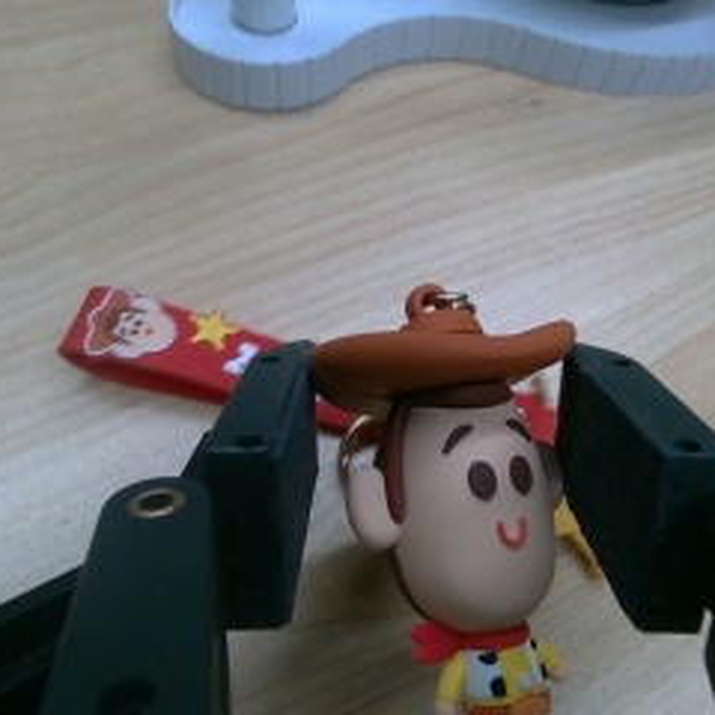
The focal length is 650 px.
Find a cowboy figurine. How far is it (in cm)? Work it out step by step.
Position in the image: (451, 499)
Endpoints: (346, 497), (554, 503)
Span in pixels = √((554 − 346)² + (503 − 497)²) = 208 px
Actual span ≈ 2.9 cm
Depth = focal length × actual span / span in pixels = 650 × 2.9 / 208 = 9.1 cm
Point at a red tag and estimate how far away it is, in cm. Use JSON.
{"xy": [168, 350], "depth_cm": 13.9}
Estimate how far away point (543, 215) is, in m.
0.187
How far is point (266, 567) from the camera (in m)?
0.075
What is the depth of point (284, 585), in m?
0.077
